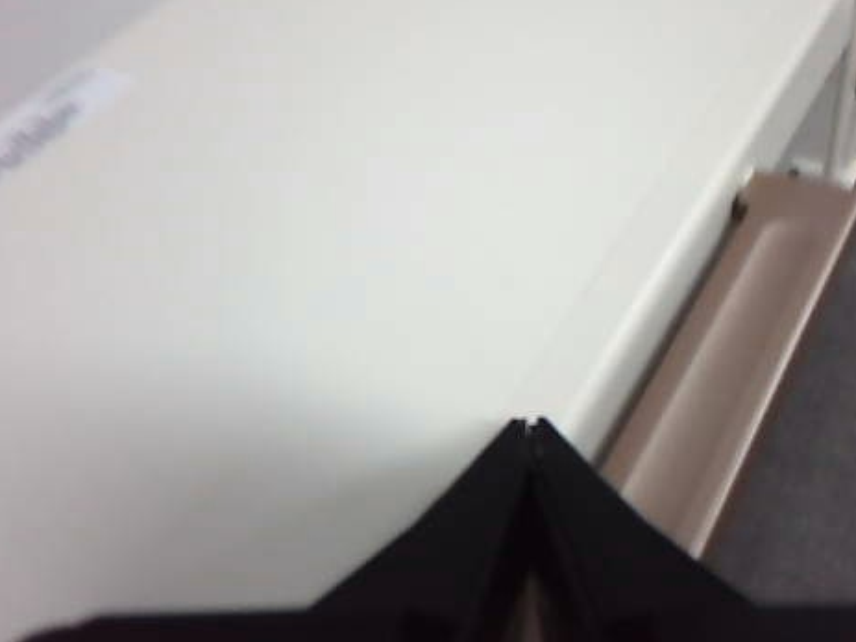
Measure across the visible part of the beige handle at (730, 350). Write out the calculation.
Physical size ≈ 2.3 cm
Endpoints: (679, 326), (783, 375)
Size in pixels = √((783 - 679)² + (375 - 326)²) = 115 px
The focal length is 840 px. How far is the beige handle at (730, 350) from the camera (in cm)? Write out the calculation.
Depth = focal length × physical size / size in pixels = 840 × 2.3 / 115 = 16.8 cm
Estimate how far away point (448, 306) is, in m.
0.17
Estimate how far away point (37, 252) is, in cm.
19.6
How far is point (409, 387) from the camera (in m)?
0.16
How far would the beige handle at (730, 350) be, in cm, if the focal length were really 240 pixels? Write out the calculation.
Depth = focal length × physical size / size in pixels = 240 × 2.3 / 115 = 4.8 cm
